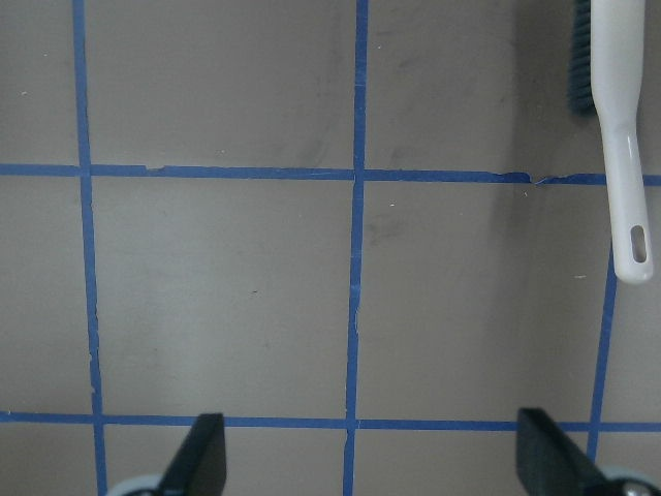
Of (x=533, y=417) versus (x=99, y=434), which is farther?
(x=99, y=434)

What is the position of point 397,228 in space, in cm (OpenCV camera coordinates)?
(5.5, -1.5, 43.7)

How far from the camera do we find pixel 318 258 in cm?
44.2

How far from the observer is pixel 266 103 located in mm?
420

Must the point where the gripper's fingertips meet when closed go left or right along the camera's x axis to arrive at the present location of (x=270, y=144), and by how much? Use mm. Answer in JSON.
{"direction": "left", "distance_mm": 70}

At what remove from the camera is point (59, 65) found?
41.5 cm

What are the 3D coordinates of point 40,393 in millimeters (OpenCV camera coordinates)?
(-288, 144, 462)

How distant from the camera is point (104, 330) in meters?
0.45

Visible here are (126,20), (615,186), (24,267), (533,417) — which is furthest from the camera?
(24,267)

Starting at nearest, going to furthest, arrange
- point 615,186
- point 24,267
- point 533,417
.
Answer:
point 533,417 < point 615,186 < point 24,267

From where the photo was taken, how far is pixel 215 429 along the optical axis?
13.3cm

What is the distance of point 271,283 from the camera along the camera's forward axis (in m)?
0.45

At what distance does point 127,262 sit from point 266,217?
0.449 ft

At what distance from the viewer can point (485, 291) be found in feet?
1.47

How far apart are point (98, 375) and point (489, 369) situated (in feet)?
1.23

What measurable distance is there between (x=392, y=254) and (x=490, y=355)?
136 millimetres

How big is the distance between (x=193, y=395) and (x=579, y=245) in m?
0.39

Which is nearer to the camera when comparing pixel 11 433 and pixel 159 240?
pixel 159 240

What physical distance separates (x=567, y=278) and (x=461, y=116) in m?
0.18

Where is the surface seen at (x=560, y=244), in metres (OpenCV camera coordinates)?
(0.206, 0.000, 0.440)

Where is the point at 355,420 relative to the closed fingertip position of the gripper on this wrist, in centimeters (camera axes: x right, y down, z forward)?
(0.8, 11.1, 30.7)

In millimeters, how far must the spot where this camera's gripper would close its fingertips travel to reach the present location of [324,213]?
290

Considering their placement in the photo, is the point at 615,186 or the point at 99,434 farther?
the point at 99,434

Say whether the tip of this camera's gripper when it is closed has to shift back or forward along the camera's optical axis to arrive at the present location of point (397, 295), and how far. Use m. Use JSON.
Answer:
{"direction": "forward", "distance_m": 0.288}

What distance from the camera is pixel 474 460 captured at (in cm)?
47.3

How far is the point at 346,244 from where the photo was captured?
1.442ft

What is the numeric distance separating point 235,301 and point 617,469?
41.3cm
